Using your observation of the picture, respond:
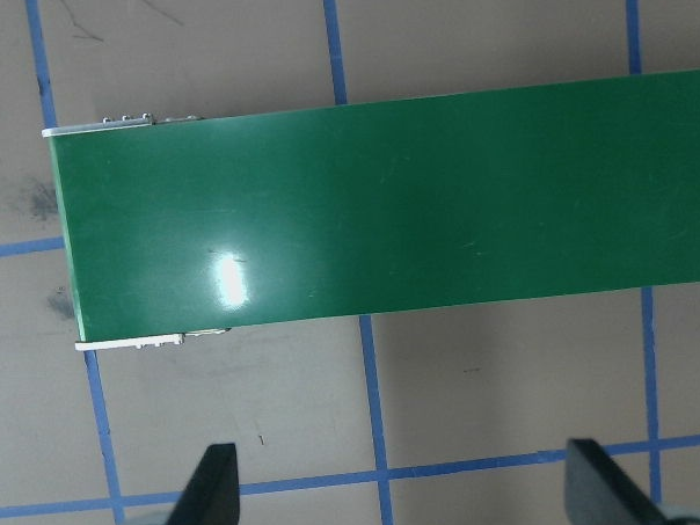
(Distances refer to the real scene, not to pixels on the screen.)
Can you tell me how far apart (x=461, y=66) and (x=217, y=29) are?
20.2 centimetres

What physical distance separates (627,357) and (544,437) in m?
0.100

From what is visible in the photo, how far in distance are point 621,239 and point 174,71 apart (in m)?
0.372

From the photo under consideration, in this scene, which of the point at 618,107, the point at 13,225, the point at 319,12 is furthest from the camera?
the point at 13,225

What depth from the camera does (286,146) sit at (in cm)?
37.9

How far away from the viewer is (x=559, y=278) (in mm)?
383

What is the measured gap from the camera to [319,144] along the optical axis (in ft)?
1.241

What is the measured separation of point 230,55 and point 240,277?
0.188 m

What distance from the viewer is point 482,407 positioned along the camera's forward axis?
0.468 metres

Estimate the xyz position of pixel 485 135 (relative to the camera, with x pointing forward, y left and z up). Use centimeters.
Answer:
(37.4, -9.5, 9.0)

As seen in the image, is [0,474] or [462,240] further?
[0,474]

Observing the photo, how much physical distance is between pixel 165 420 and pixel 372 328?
0.201 m

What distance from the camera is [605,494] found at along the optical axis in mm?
121

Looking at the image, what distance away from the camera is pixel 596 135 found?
372 millimetres

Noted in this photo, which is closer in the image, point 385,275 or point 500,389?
point 385,275

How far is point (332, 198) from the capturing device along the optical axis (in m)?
0.383

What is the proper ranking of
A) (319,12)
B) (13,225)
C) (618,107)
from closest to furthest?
(618,107) < (319,12) < (13,225)

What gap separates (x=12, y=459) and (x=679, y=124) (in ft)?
2.012

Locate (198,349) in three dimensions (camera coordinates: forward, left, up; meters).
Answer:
(0.469, 0.131, -0.076)

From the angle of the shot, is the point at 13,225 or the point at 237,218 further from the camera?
the point at 13,225

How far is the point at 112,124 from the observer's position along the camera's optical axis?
378 millimetres

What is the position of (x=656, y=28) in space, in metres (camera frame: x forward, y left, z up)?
(0.426, -0.248, 0.190)

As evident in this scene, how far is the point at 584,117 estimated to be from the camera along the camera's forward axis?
0.371 metres
